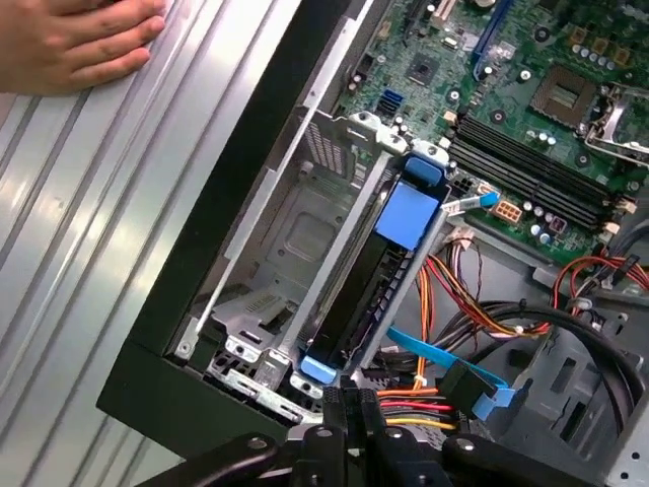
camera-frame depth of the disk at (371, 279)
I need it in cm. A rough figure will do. That's 19 centimetres.
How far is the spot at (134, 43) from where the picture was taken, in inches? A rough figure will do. It's about 14 inches away.
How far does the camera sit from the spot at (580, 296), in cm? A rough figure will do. That's 30 centimetres.
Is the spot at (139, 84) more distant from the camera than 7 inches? yes
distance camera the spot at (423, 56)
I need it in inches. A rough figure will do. 13 inches, roughly.
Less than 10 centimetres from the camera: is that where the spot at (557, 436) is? no
